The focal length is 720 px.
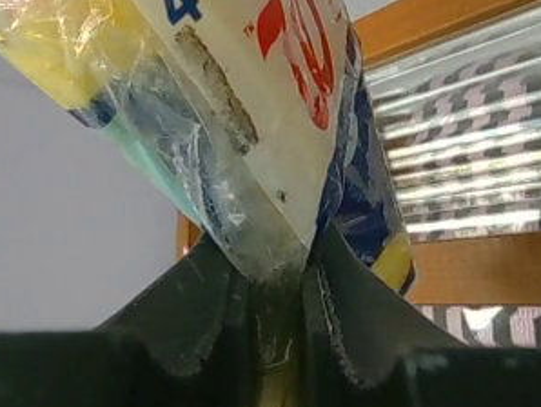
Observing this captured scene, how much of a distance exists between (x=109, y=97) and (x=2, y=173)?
2.702ft

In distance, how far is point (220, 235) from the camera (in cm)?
11.1

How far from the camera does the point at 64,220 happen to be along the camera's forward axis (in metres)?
0.907

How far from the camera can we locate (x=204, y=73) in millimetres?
105

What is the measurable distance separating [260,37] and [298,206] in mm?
29

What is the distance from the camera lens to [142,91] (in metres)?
0.103

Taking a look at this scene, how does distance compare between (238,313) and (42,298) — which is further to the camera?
(42,298)

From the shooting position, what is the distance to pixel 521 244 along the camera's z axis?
19.8 centimetres

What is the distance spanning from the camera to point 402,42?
24.3 cm

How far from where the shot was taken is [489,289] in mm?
206

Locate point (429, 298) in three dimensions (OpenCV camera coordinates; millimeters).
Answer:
(49, 29, 225)

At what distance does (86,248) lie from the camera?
0.921 metres

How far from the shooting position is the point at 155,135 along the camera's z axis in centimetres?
10.6

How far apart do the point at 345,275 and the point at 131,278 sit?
2.873 feet

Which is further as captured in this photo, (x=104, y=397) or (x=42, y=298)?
(x=42, y=298)

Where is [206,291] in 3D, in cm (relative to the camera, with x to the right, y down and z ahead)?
(-0.8, 1.1, 9.4)

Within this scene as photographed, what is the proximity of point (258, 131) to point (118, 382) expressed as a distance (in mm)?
76

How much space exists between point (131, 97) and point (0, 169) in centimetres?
82.4

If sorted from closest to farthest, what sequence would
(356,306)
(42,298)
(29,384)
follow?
1. (29,384)
2. (356,306)
3. (42,298)

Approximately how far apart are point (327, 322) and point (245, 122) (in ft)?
0.124

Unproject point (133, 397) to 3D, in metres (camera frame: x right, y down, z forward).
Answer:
(-0.008, 0.011, 0.041)

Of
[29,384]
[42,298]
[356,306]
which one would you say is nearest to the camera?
[29,384]

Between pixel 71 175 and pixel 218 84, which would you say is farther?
pixel 71 175
